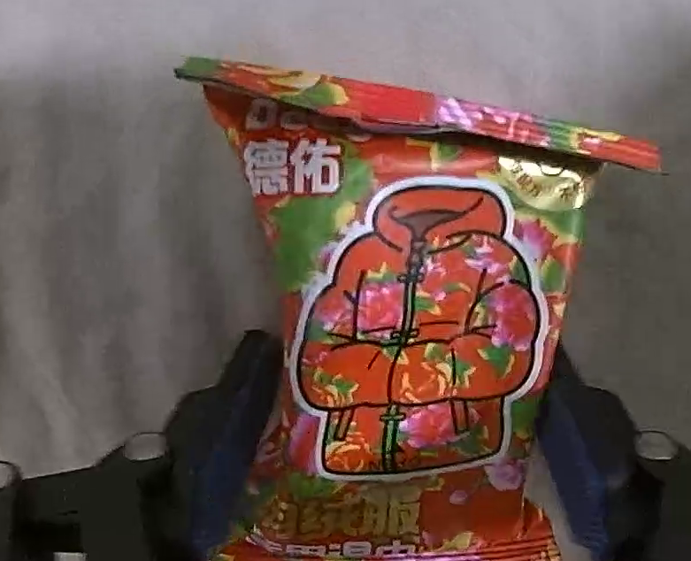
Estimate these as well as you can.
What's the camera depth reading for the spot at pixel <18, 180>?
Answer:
9.7 cm.
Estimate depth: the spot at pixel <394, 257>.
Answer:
8.8 cm.
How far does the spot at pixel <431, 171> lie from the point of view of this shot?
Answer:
8.4 cm.
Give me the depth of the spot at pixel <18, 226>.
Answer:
9.9 cm.
